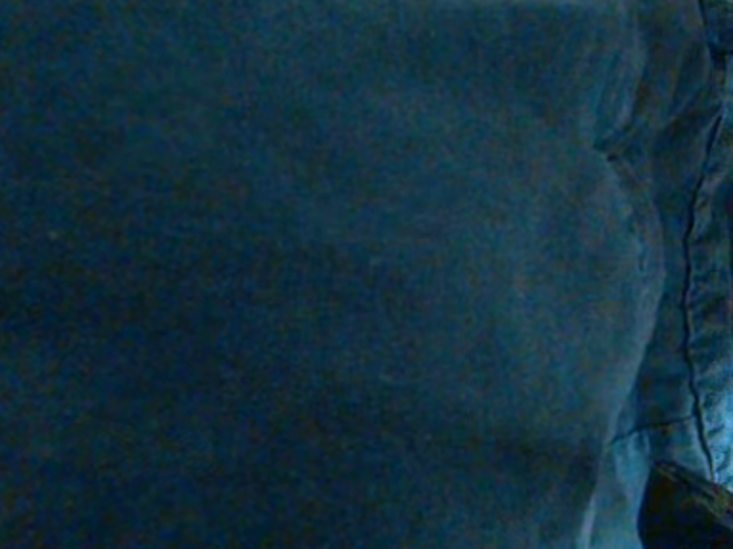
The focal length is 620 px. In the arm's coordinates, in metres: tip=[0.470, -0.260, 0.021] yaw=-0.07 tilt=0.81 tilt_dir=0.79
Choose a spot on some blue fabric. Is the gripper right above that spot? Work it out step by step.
Blue fabric: at (276, 247)
Spot straight below the gripper: (339, 498)
Gap right in the image ≈ -0.011 m
Gap up in the image ≈ 0.038 m
Image right, in the arm's axes = (cos(yaw), sin(yaw)) = (cos(-0.07), sin(-0.07)) = (0.998, -0.070)
Image up, in the arm's axes = (-sin(yaw), cos(yaw)) = (0.070, 0.998)
Move = gap right × image right + gap up × image up = -0.011 × (0.998, -0.070) + 0.038 × (0.070, 0.998) = (-0.008, 0.039) m
New position = tip + move = (0.470, -0.260) + (-0.008, 0.039) = (0.462, -0.221) m
Length of the move = √((-0.008)² + 0.039²) = 0.040 m
Lined up (within 0.02 m)? 0.040 ≥ 0.02, so no
